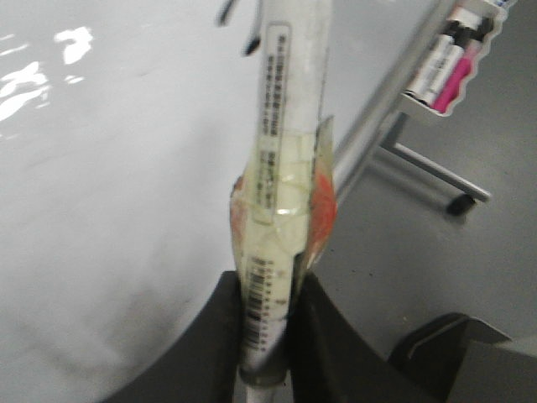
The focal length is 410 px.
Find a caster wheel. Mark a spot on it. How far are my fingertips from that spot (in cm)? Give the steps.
Where the fingertips would meet: pixel (267, 302), depth ≈ 11.6 cm
Caster wheel: pixel (463, 203), depth ≈ 113.3 cm
Ahead = object depth − fingertip depth = 113.3 − 11.6 = 101.7 cm
Right of the fingertips ≈ 52.9 cm
Down from the fingertips ≈ 1.8 cm
Distance = √(ahead² + right² + down²) = √(101.7² + 52.9² + 1.8²) = 114.6 cm
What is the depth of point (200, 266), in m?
0.214
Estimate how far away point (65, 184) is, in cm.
16.8
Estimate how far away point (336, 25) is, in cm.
25.6
